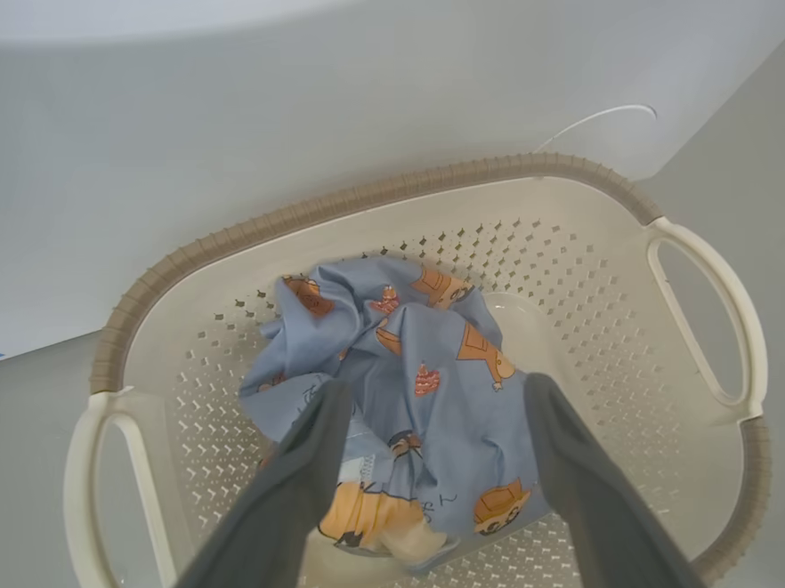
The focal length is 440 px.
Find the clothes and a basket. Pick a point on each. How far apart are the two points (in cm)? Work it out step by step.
Clothes: at (408, 356), depth ≈ 22.7 cm
Basket: at (381, 190), depth ≈ 22.1 cm
Offset across the image ≈ 8.5 cm
Depth offset = 22.7 − 22.1 = 0.6 cm
Distance = √(offset across the image² + depth offset²) = √(8.5² + 0.6²) = 8.5 cm
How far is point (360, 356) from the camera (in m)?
0.23
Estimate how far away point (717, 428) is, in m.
0.22
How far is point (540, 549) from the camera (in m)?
0.25
